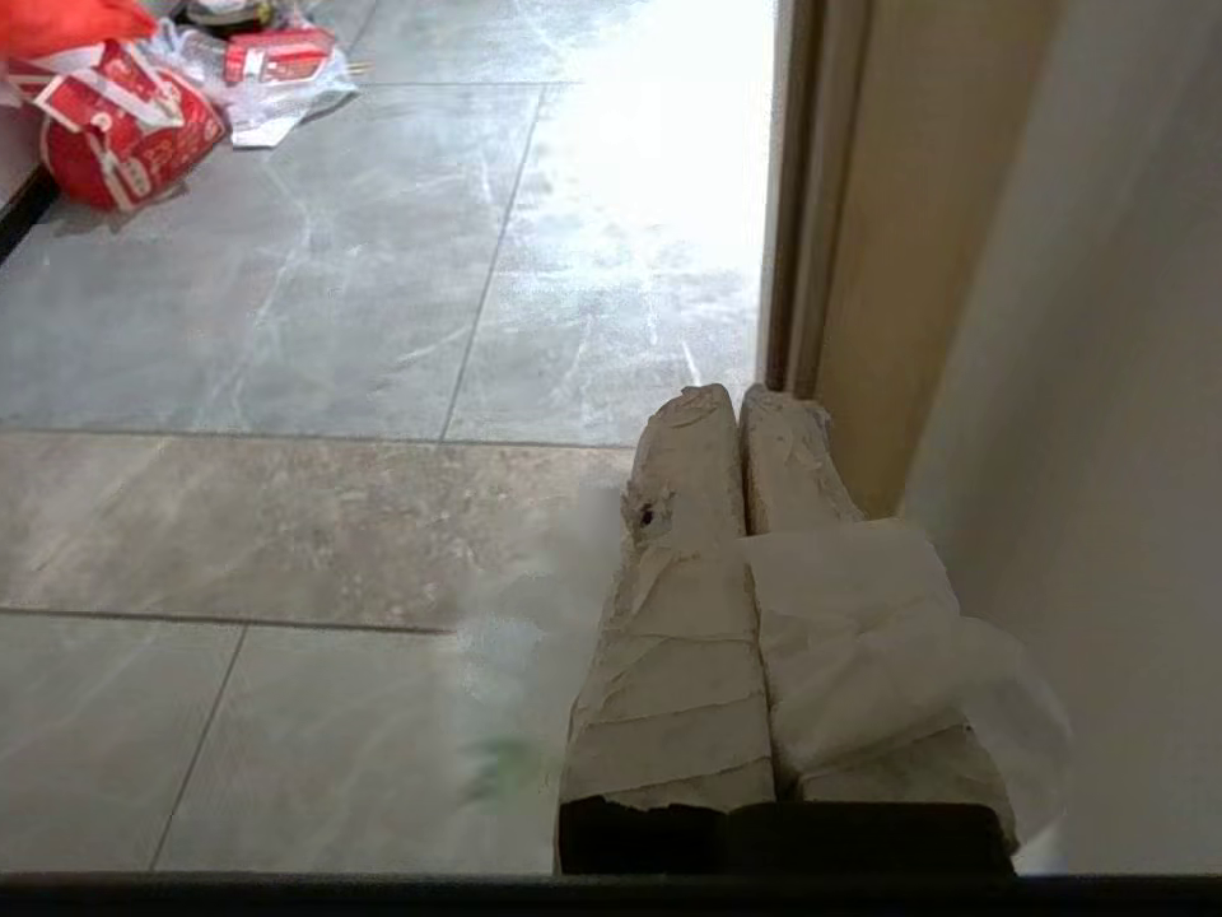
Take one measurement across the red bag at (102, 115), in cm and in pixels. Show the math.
True span ~ 23.2 cm
Opposite edges: (41, 156), (169, 73)
Span in pixels = sqrt((169 - 41)**2 + (156 - 73)**2) = 153 px
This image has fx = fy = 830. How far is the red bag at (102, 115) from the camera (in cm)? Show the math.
Distance from the camera = focal length * true span / span in pixels = 830 * 23.2 / 153 = 125.9 cm
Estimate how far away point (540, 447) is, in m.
0.981
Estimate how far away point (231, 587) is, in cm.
88.5
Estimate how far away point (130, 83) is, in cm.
119.2
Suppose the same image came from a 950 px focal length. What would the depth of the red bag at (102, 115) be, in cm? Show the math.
Distance from the camera = focal length * true span / span in pixels = 950 * 23.2 / 153 = 144.1 cm
